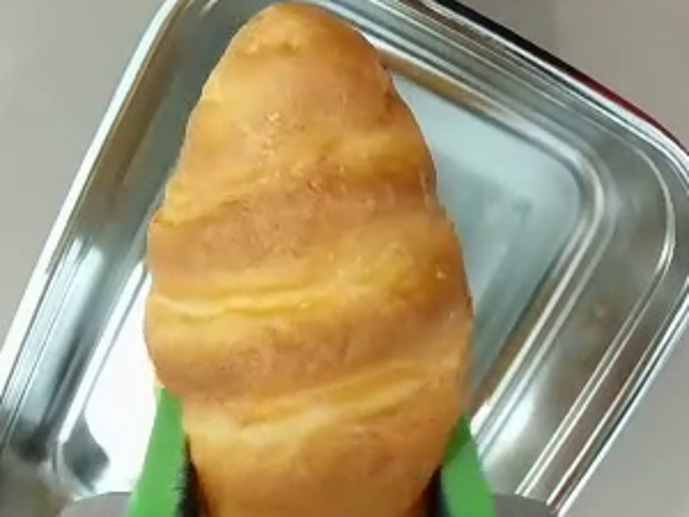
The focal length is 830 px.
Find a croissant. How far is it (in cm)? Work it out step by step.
Location: (308, 322)
Endpoints: (145, 337), (468, 354)
Size in pixels = sqrt((468 - 145)^2 + (354 - 337)^2) = 323 px
Actual size: about 5.0 cm
Distance = focal length * actual size / size in pixels = 830 * 5.0 / 323 = 12.8 cm
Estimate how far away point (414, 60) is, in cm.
20.2
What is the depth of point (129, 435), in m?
0.231
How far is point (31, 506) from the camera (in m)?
0.220
